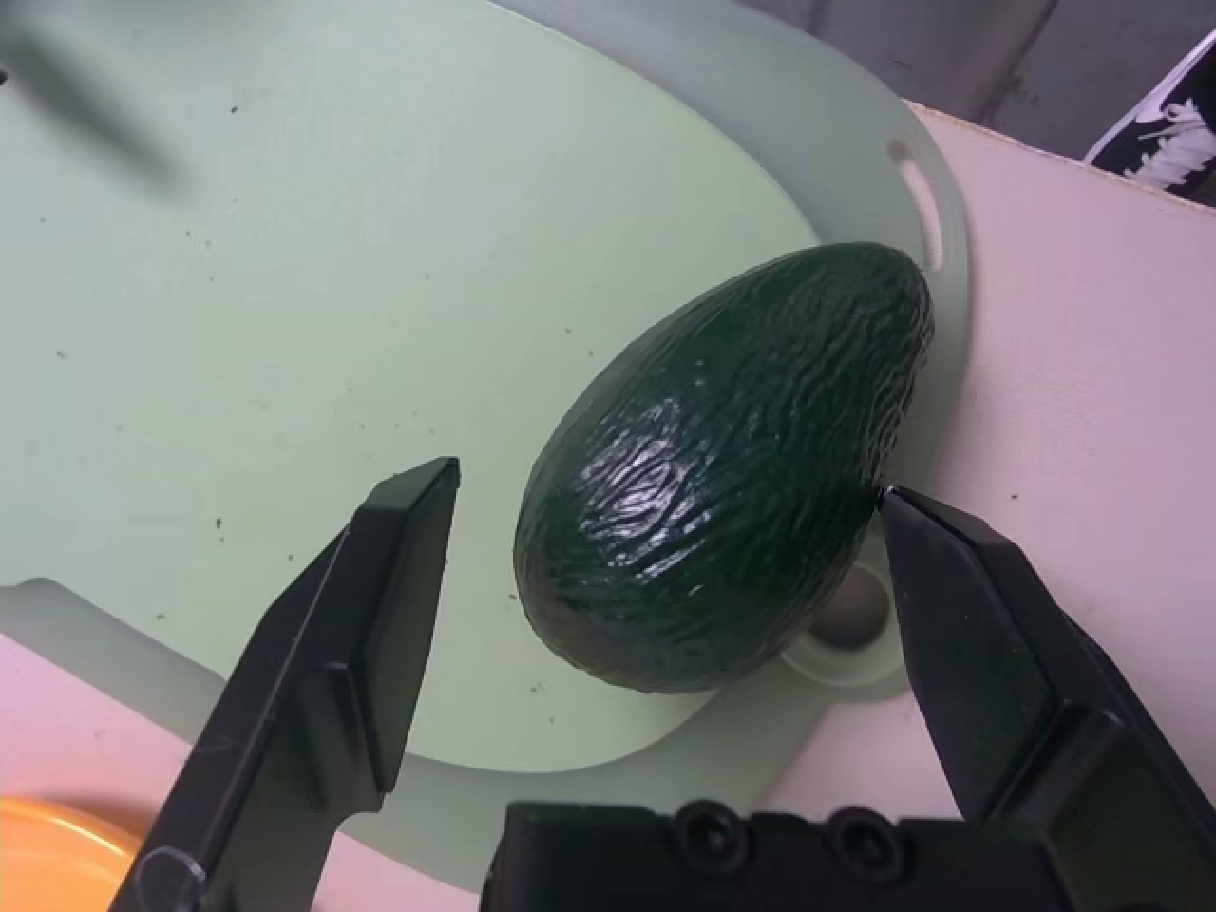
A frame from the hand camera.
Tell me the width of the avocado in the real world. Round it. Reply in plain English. I'd estimate 0.05 metres.
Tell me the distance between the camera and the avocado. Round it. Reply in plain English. Estimated at 0.11 metres.
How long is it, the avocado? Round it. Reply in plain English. Roughly 0.08 metres at its longest.
